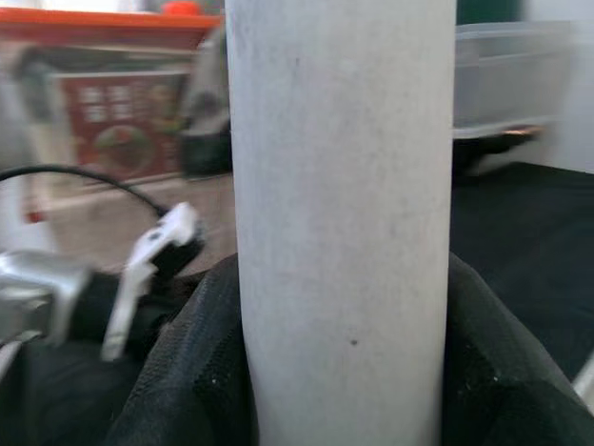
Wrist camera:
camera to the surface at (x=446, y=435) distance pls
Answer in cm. The depth is 6.4 cm.
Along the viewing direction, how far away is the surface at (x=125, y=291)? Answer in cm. It's roughly 24.8 cm from the lens.
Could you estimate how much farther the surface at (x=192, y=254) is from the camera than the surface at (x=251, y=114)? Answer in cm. By about 19.9 cm.
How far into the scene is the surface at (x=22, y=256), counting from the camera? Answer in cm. Approximately 25.6 cm.
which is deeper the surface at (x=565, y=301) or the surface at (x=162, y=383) The surface at (x=565, y=301).
